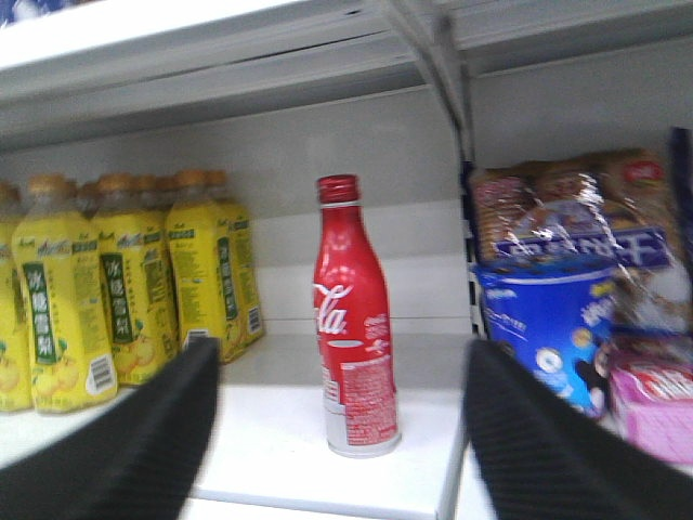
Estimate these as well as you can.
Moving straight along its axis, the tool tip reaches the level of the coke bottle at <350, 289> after 21.2 centimetres.
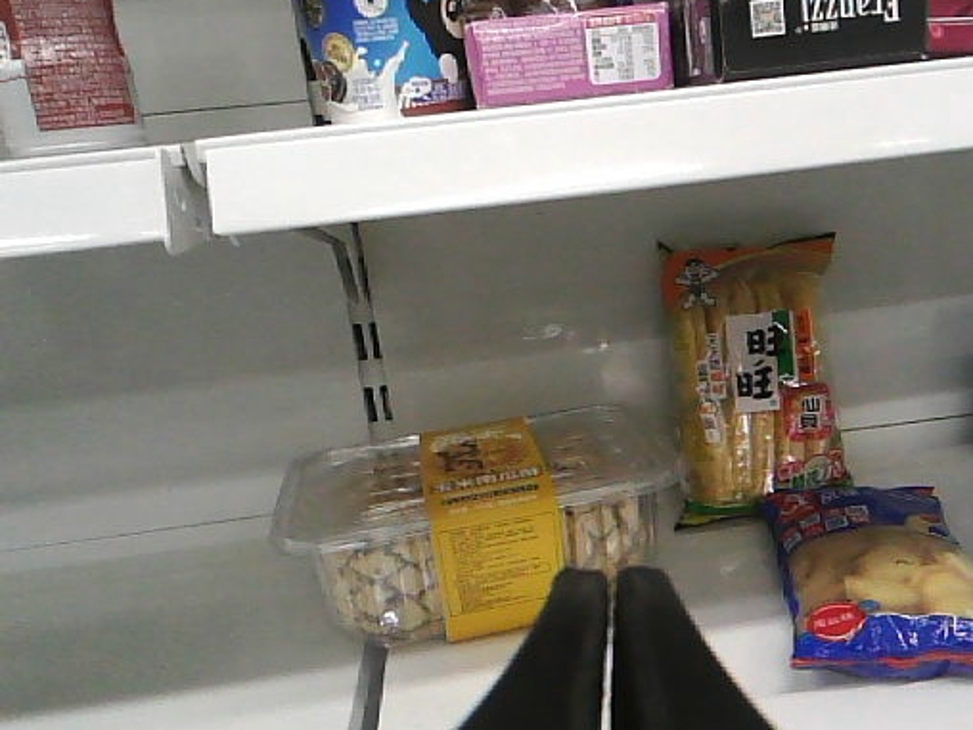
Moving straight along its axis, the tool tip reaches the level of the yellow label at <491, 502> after 36.8 centimetres.
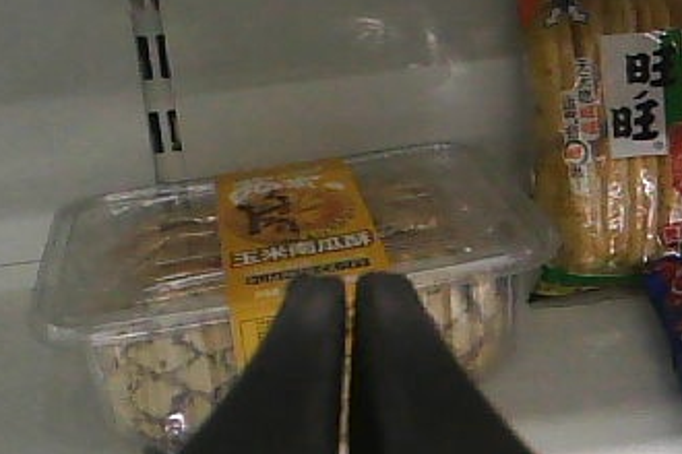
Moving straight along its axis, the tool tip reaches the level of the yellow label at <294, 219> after 34.0 centimetres.
